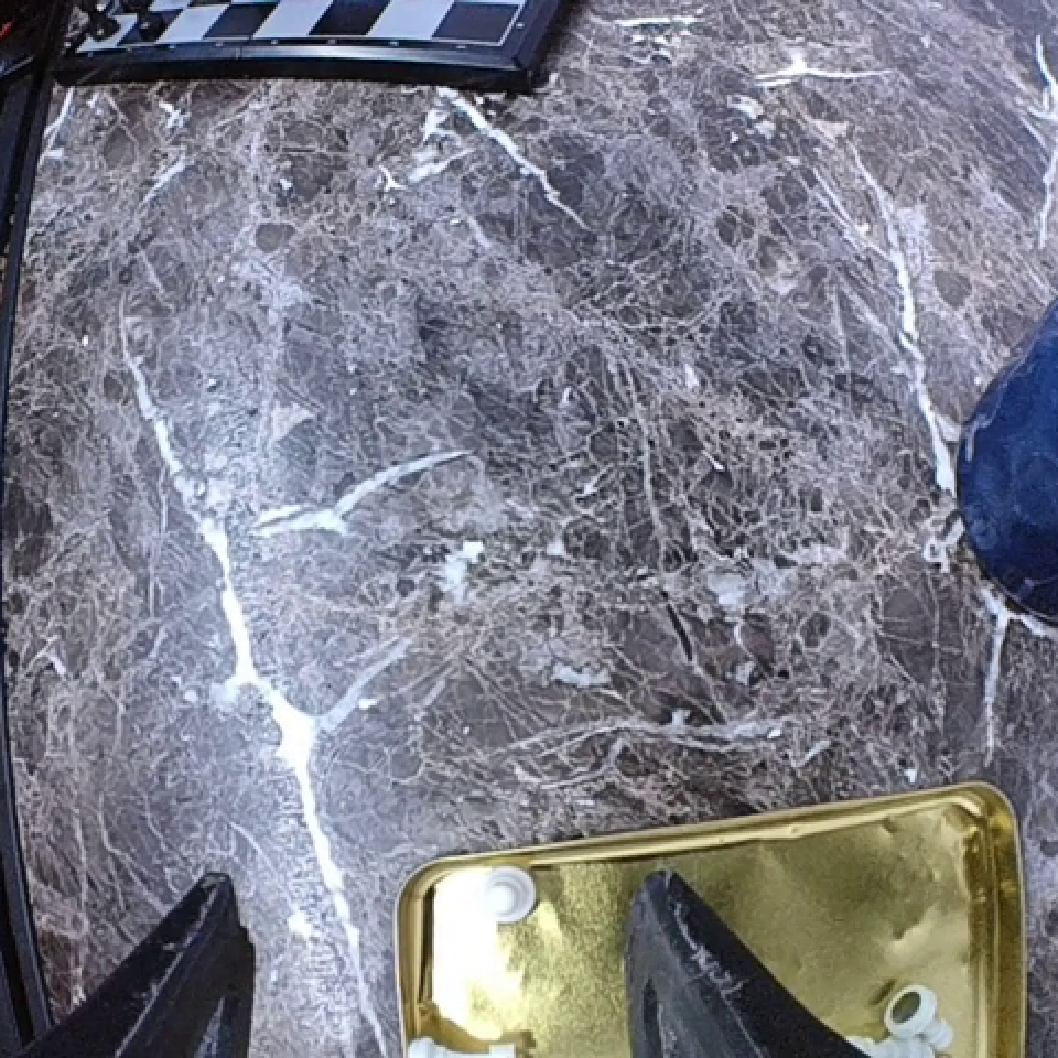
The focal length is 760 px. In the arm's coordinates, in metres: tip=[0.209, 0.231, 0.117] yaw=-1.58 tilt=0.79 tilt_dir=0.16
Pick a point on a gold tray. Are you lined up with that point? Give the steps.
Gold tray: at (860, 898)
Where the gripper would land if lowered vertically: (504, 849)
Offset right in the picture ≈ 0.099 m
Offset up in the picture ≈ -0.023 m
Picture right, in the arm's axes = (cos(yaw), sin(yaw)) = (cos(-1.58), sin(-1.58)) = (-0.009, -1.000)
Picture up, in the arm's axes = (-sin(yaw), cos(yaw)) = (1.000, -0.009)
Move = offset right × picture right + offset up × picture up = 0.099 × (-0.009, -1.000) + (-0.023) × (1.000, -0.009) = (-0.024, -0.099) m
Target = tip + move = (0.209, 0.231) + (-0.024, -0.099) = (0.185, 0.132) m
Length of the move = √((-0.024)² + (-0.099)²) = 0.102 m
Lined up (within 0.02 m)? 0.102 ≥ 0.02, so no
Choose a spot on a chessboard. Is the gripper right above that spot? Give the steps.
Chessboard: at (448, 42)
Where the gripper would land if lowered vertically: (504, 849)
Offset right in the picture ≈ -0.010 m
Offset up in the picture ≈ 0.305 m
Picture right, in the arm's axes = (cos(yaw), sin(yaw)) = (cos(-1.58), sin(-1.58)) = (-0.009, -1.000)
Picture up, in the arm's axes = (-sin(yaw), cos(yaw)) = (1.000, -0.009)
Move = offset right × picture right + offset up × picture up = -0.010 × (-0.009, -1.000) + 0.305 × (1.000, -0.009) = (0.305, 0.007) m
Target = tip + move = (0.209, 0.231) + (0.305, 0.007) = (0.514, 0.238) m
Length of the move = √(0.305² + 0.007²) = 0.305 m
Lined up (within 0.02 m)? 0.305 ≥ 0.02, so no
